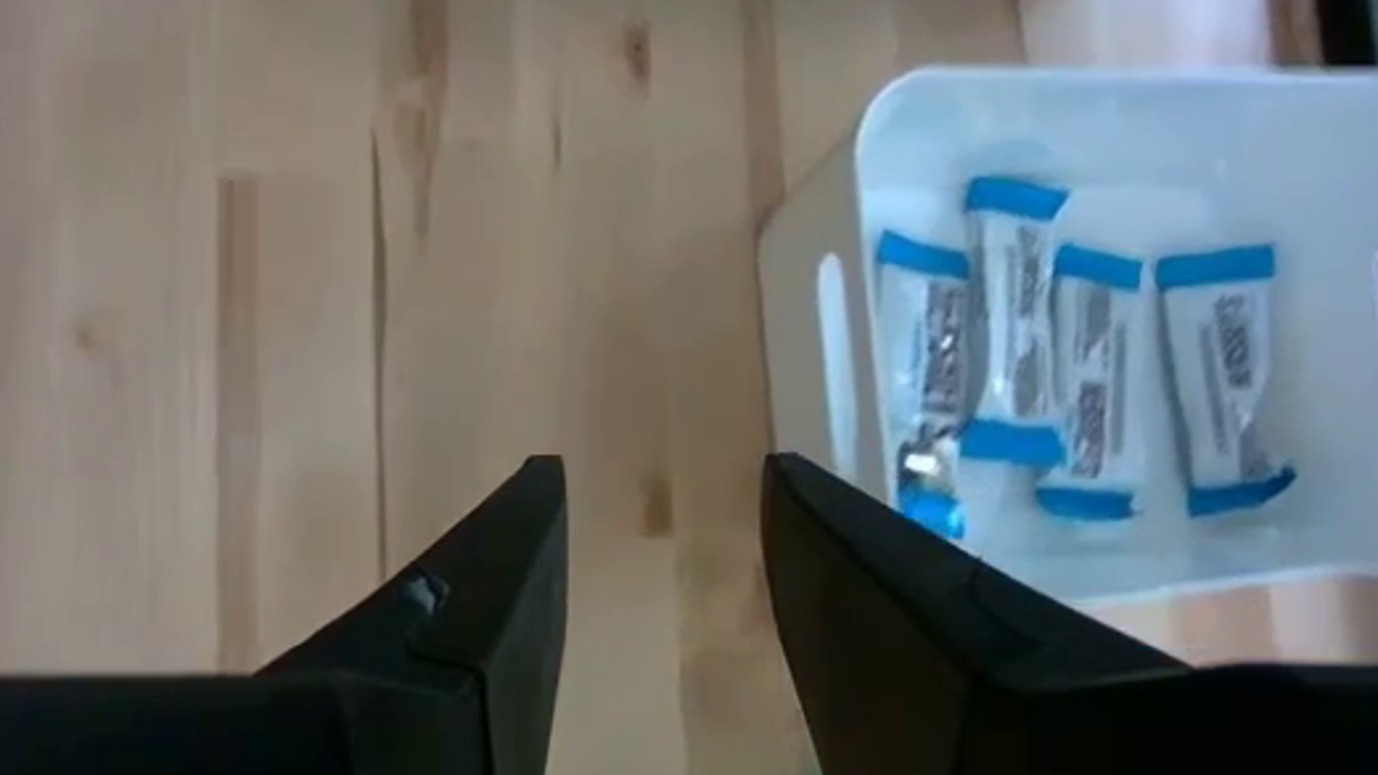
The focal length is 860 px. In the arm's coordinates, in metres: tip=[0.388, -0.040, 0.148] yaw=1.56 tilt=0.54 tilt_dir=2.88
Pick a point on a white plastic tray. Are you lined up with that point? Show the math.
White plastic tray: pixel (823, 281)
Going straight down, the gripper lands at: (563, 500)
Offset right in the image ≈ 0.062 m
Offset up in the image ≈ 0.057 m
Image right, in the arm's axes = (cos(yaw), sin(yaw)) = (cos(1.56), sin(1.56)) = (0.011, 1.000)
Image up, in the arm's axes = (-sin(yaw), cos(yaw)) = (-1.000, 0.011)
Move = offset right × image right + offset up × image up = 0.062 × (0.011, 1.000) + 0.057 × (-1.000, 0.011) = (-0.056, 0.063) m
Goal = tip + move = (0.388, -0.040) + (-0.056, 0.063) = (0.332, 0.023) m
Length of the move = √((-0.056)² + 0.063²) = 0.084 m
Lined up (within 0.02 m)? 0.084 ≥ 0.02, so no
